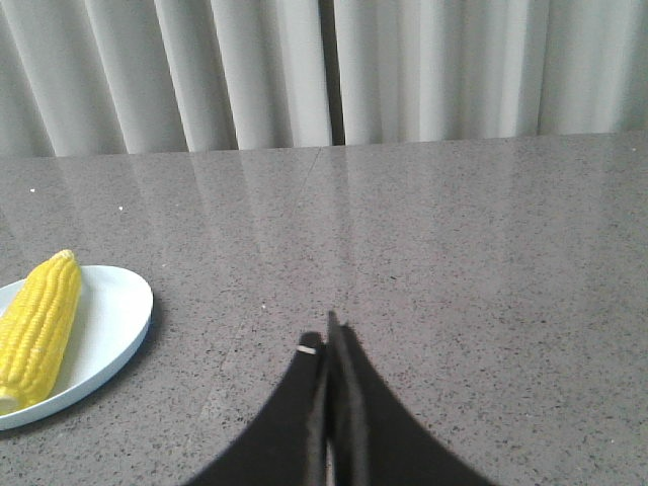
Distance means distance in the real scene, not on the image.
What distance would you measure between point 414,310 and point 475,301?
51 millimetres

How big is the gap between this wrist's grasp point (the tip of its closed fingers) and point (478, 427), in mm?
229

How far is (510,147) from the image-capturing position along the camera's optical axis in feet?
2.300

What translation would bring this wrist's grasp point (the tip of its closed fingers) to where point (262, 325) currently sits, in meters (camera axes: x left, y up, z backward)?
(0.051, -0.046, -0.295)

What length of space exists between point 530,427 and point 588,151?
47.7 cm

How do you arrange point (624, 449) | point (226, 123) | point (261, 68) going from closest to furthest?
point (624, 449) < point (261, 68) < point (226, 123)

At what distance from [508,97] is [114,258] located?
56.2cm

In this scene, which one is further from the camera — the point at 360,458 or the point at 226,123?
the point at 226,123

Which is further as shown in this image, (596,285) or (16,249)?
(16,249)

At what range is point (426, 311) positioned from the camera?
40.6cm

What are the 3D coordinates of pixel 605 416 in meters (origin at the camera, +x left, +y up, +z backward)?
(-0.173, -0.112, -0.304)

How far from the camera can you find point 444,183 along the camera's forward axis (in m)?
0.619

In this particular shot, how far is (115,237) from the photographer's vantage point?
580 millimetres

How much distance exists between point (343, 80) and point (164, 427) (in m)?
0.567

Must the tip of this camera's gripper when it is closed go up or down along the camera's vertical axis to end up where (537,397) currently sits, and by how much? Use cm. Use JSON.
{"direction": "down", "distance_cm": 7.4}

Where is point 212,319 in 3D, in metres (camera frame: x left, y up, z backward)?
(0.092, -0.075, -0.425)

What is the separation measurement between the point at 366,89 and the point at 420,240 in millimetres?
332

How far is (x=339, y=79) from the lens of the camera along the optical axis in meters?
0.760

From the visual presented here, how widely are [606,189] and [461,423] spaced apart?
37.8 centimetres

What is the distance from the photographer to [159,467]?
30.5 centimetres

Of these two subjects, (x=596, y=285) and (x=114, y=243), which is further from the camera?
(x=114, y=243)

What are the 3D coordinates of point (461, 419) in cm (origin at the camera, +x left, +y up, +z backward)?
(-8.7, -11.7, -31.3)

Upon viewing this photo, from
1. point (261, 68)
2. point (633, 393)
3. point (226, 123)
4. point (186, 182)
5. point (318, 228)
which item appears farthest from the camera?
point (226, 123)

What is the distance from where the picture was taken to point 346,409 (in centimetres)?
8.1

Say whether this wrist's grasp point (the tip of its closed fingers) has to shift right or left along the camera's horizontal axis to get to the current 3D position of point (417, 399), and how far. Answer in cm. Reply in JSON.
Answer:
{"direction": "right", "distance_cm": 6.1}

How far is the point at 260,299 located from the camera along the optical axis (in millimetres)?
444

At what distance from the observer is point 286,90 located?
0.789m
